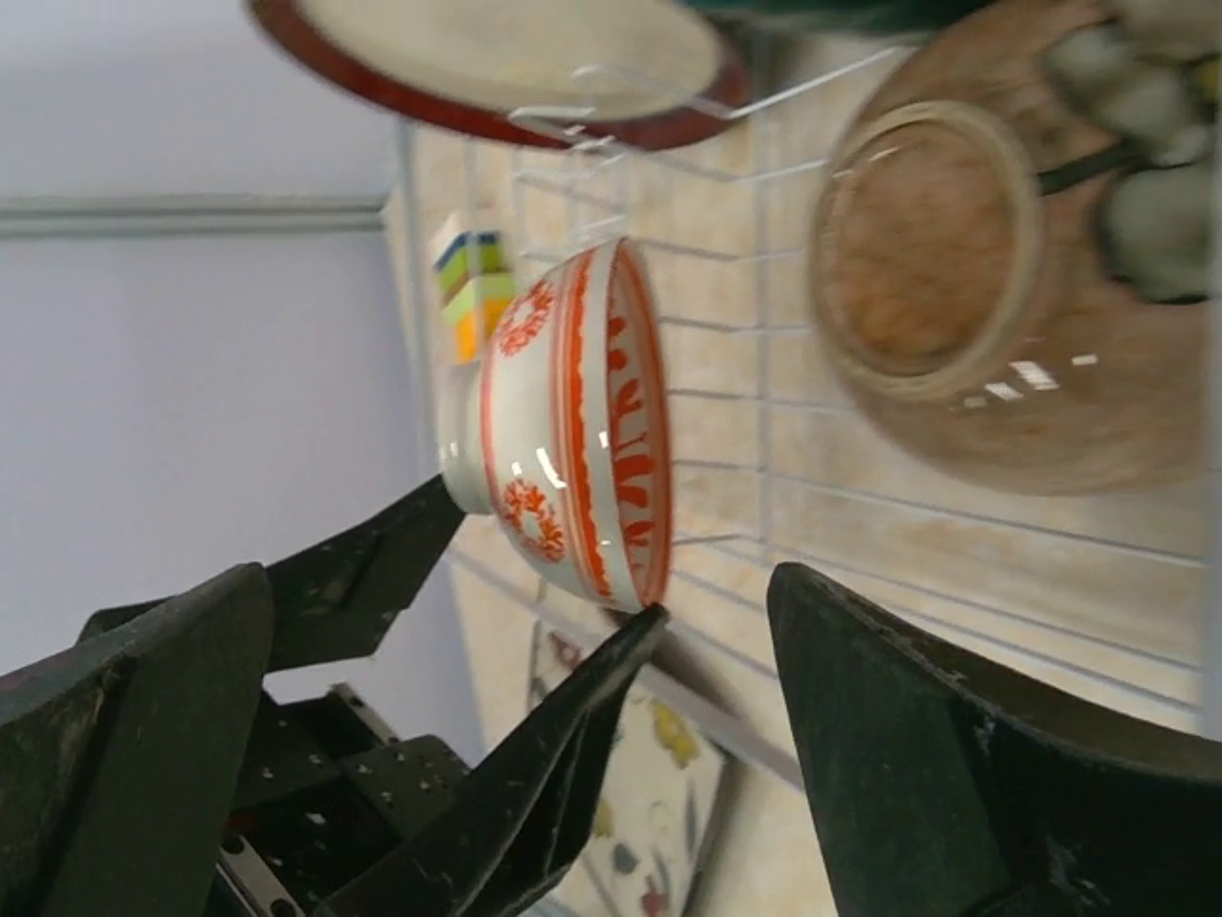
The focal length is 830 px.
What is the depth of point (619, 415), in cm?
20.3
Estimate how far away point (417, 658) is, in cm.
87.6
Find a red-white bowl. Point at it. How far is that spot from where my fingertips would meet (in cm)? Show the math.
Where the fingertips would meet: pixel (520, 578), depth ≈ 14.9 cm
Red-white bowl: pixel (556, 440), depth ≈ 20.4 cm
Forward = object depth - fingertip depth = 20.4 - 14.9 = 5.5 cm
Right of the fingertips ≈ 0.7 cm
Down from the fingertips ≈ -2.6 cm
Distance = sqrt(forward^2 + right^2 + down^2) = sqrt(5.5^2 + 0.7^2 + (-2.6)^2) = 6.1 cm
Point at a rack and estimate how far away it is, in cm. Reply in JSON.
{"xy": [1163, 597], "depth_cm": 23.4}
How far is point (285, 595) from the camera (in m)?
0.223
